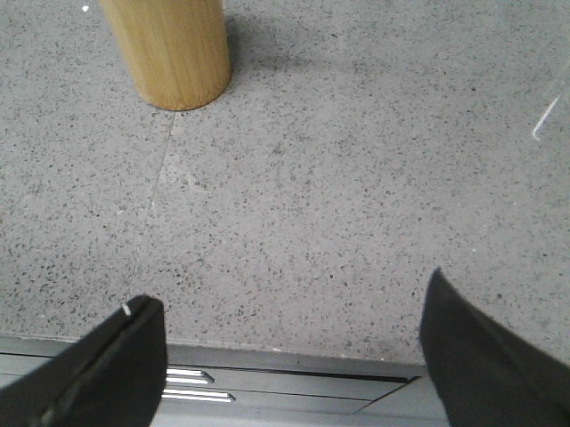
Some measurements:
The bamboo cylinder is on the left or the right of the end effector? Reply in plain English. Measured against the claw, the bamboo cylinder lies left.
What is the projected distance from the fingertips to the bamboo cylinder along the approach direction? Reply in plain English. The approach depth from the fingertips to the bamboo cylinder is about 8.3 inches.
Should the gripper go up or down in the onboard camera view so it's aimed squarely at the bamboo cylinder? Reply in plain English. To line up on the bamboo cylinder, the camera view shows the gripper should go up.
